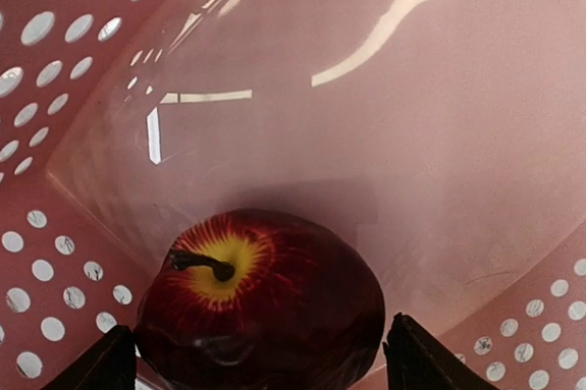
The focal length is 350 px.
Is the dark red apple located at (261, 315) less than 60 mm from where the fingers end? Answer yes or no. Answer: Yes.
